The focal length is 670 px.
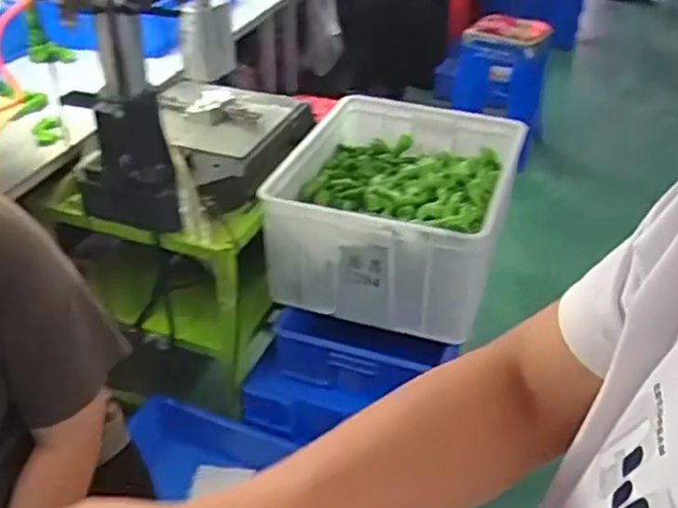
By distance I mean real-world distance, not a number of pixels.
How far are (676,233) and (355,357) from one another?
4.107 feet

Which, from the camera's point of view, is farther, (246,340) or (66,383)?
(246,340)

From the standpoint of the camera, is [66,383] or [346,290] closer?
[66,383]

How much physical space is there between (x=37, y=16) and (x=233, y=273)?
92.6cm

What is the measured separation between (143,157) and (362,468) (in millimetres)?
1161

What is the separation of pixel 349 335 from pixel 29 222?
0.841 metres

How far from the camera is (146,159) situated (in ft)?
4.625

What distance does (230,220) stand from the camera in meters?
1.454

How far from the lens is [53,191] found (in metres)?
1.465

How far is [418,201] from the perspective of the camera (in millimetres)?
1520

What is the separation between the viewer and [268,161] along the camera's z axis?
5.372ft

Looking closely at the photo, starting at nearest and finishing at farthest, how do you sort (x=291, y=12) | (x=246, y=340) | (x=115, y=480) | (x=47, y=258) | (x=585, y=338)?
(x=585, y=338) < (x=47, y=258) < (x=115, y=480) < (x=246, y=340) < (x=291, y=12)

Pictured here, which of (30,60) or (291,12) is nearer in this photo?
(30,60)

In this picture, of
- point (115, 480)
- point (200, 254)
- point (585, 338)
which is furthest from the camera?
point (200, 254)

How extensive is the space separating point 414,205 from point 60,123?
0.870 m

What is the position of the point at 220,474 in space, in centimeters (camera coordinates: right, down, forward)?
(-29.6, 55.1, 167.6)

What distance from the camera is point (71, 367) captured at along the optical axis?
2.901 ft

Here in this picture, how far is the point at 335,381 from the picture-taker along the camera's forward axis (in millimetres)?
1548

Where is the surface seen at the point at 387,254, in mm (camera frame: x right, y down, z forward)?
(103, 1, 1423)

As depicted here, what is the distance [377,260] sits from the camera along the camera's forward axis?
1.439 m

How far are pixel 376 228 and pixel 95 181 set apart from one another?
60.6 cm

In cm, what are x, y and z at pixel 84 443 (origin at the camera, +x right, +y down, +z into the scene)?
(-33.7, 25.1, 89.0)

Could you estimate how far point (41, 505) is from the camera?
2.760 ft
